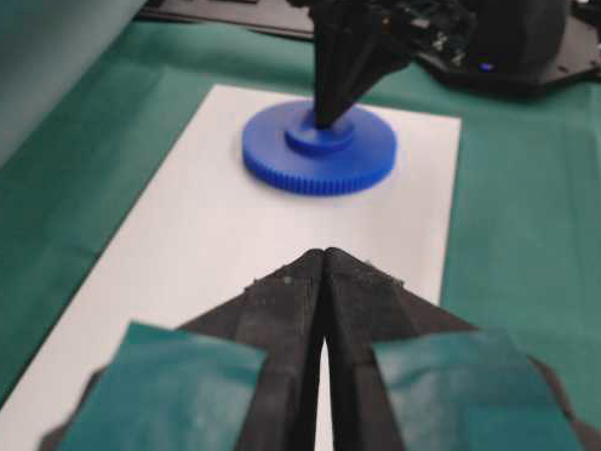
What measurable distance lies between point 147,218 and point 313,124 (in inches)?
5.65

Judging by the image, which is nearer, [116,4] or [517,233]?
[517,233]

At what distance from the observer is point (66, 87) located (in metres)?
0.63

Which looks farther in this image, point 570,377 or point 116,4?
point 116,4

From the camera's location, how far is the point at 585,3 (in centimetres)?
83.5

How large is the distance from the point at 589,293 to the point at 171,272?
0.832 feet

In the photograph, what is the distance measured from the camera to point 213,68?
68.6 cm

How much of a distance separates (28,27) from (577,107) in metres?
0.45

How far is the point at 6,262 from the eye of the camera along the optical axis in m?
0.47

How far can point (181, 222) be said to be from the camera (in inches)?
19.87

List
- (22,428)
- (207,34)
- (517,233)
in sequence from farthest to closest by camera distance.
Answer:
(207,34), (517,233), (22,428)

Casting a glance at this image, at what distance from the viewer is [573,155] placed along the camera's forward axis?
1.947 ft

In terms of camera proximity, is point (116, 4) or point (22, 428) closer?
point (22, 428)

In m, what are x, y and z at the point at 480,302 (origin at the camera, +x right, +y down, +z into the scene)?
(0.106, 0.046, 0.455)

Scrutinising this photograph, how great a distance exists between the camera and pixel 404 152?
585 millimetres

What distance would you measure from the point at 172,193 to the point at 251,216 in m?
0.06

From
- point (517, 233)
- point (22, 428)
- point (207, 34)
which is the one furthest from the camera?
point (207, 34)

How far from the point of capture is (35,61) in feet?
1.96

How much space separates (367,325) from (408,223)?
41.6 cm

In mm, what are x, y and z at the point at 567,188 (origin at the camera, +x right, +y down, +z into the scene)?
(193, -27, 557)

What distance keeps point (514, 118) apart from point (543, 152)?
0.05 meters

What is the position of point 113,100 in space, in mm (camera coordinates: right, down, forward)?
(-153, -103, 633)

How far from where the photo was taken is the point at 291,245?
0.49 meters
